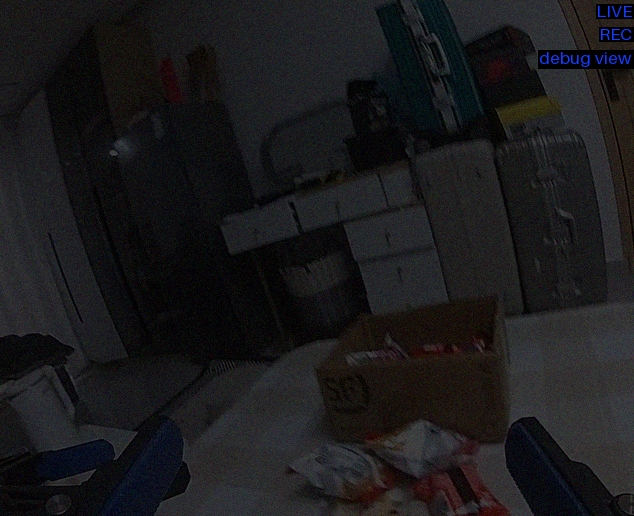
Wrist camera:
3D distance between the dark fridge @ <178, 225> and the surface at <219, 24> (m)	1.38
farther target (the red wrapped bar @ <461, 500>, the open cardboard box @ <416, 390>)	open cardboard box
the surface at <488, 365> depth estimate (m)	0.33
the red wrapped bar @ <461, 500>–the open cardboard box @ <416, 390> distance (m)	0.12
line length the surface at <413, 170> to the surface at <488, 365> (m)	1.31
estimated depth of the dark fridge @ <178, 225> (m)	2.12
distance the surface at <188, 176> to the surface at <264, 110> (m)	0.63
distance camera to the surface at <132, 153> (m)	2.13
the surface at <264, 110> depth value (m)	2.26
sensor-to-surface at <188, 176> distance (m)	2.01
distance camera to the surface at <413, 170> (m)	1.54
